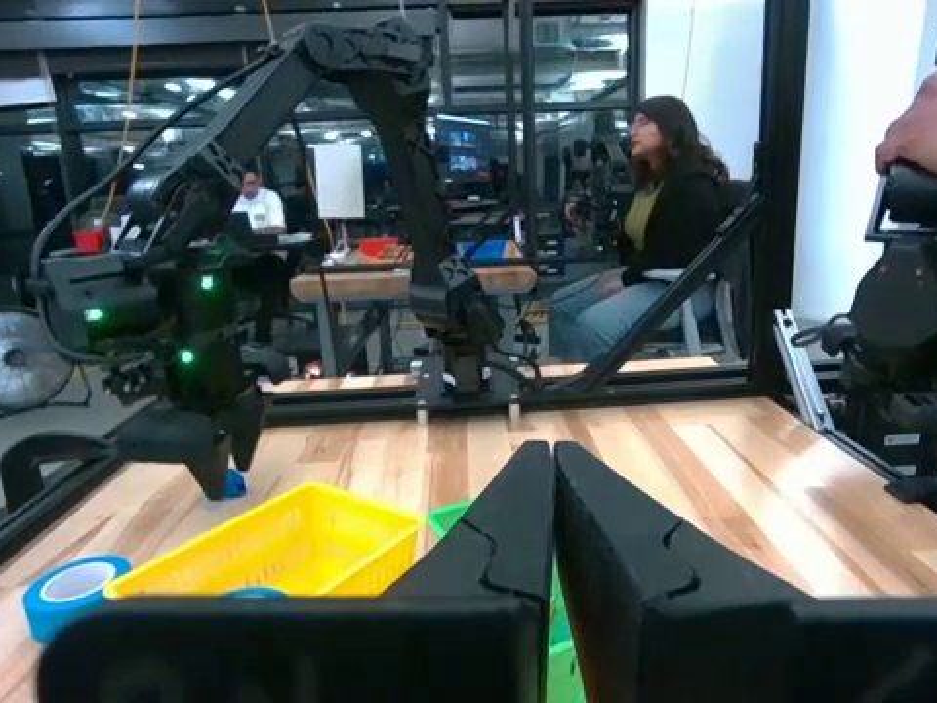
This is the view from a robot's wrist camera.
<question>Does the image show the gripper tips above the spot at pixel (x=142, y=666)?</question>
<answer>yes</answer>
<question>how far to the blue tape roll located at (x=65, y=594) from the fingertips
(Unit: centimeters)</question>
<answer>42.4 centimeters</answer>
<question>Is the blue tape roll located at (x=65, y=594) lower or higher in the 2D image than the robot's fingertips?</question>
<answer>lower</answer>
